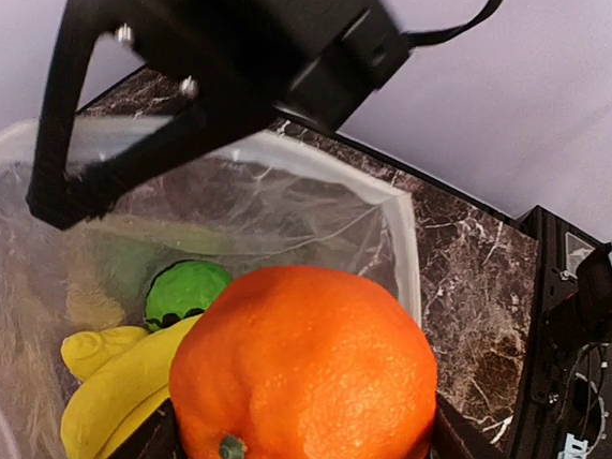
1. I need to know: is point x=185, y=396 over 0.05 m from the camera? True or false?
true
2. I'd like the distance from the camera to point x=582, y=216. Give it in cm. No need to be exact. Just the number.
49
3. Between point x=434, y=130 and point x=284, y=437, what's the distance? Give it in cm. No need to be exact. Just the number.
53
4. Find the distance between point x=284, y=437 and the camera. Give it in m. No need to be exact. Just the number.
0.06
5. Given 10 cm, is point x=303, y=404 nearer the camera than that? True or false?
true
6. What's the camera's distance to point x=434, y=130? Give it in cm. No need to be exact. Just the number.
52
